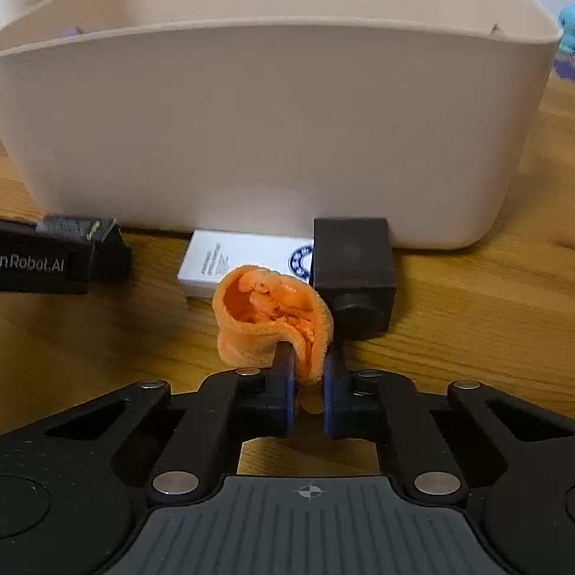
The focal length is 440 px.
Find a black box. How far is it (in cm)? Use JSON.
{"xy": [353, 261], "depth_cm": 17.7}
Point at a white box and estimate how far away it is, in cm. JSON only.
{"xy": [215, 254], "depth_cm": 20.2}
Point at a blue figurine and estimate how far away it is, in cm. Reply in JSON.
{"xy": [574, 18], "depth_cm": 43.3}
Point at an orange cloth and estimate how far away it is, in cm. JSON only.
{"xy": [260, 307], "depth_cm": 14.3}
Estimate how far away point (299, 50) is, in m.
0.137
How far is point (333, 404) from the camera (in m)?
0.094
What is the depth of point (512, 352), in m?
0.180
